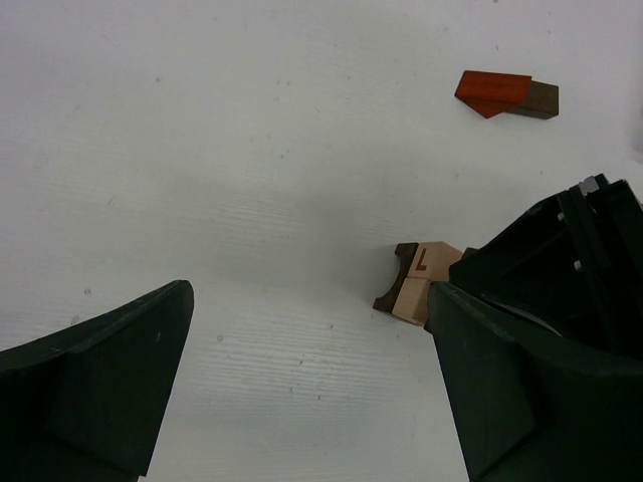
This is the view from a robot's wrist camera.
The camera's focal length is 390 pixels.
Question: In terms of distance to the camera, which is greater: pixel 311,426 or pixel 506,345?
Answer: pixel 311,426

Question: Range to pixel 503,123? (Unit: centimeters) Leave out the unit.
Answer: 37.8

Question: Distance of pixel 127,410 relative to pixel 427,202? (Unit: centimeters) Leave out the unit.
Answer: 29.2

